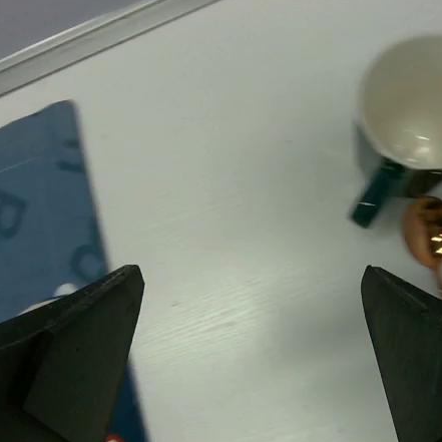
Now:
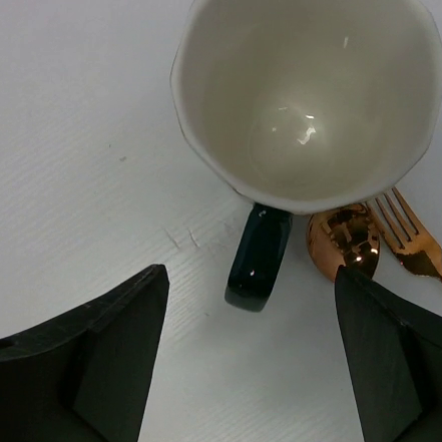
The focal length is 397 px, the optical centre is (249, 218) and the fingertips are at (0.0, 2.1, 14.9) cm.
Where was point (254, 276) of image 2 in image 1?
[368, 205]
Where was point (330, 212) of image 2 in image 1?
[425, 202]
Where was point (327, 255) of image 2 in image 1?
[415, 233]
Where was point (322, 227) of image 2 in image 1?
[417, 211]
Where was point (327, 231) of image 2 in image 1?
[420, 214]
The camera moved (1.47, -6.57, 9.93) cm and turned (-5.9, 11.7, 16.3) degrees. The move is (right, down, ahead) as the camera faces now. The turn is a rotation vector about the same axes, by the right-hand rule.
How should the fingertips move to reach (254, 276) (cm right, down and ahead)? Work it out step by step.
In image 1: (368, 205)
Lens distortion: small
Corrected for the turn = (368, 205) rotated by (5.9, -11.7, -16.3) degrees = (272, 145)
Parallax in y = 145 - 276 = -131 px
Pixels from centre = 145 - 218 = -73 px
Depth = (focal length * move down - pixels from centre * move ahead) / parallax = (397 * (-6.57) - (-73) * 9.93) / (-131) = (-2608.29 - (-724.89)) / (-131) = -1883.4 / (-131) = 14.4 cm
Right of the camera = (x - centre x) * depth / focal length = (254 - 249) * 14.4 / 397 = 0.2 cm
Down from the camera = (y - centre y) * depth / focal length = (276 - 218) * 14.4 / 397 = 2.1 cm
From the fingertips = (right, down, depth) - fingertips = (0.2, 2.1, 14.4) - (0.0, 2.1, 14.9) = (0.2, 0.0, -0.5) cm
Between the fingers? yes
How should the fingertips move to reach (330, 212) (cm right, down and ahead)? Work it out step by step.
In image 1: (425, 202)
Lens distortion: small
Corrected for the turn = (425, 202) rotated by (5.9, -11.7, -16.3) degrees = (321, 128)
Parallax in y = 128 - 212 = -84 px
Pixels from centre = 128 - 218 = -90 px
Depth = (focal length * move down - pixels from centre * move ahead) / parallax = (397 * (-6.57) - (-90) * 9.93) / (-84) = (-2608.29 - (-893.7)) / (-84) = -1714.59 / (-84) = 20.4 cm
Right of the camera = (x - centre x) * depth / focal length = (330 - 249) * 20.4 / 397 = 4.2 cm
Down from the camera = (y - centre y) * depth / focal length = (212 - 218) * 20.4 / 397 = -0.3 cm
From the fingertips = (right, down, depth) - fingertips = (4.2, -0.3, 20.4) - (0.0, 2.1, 14.9) = (4.2, -2.4, 5.5) cm
Between the fingers? no
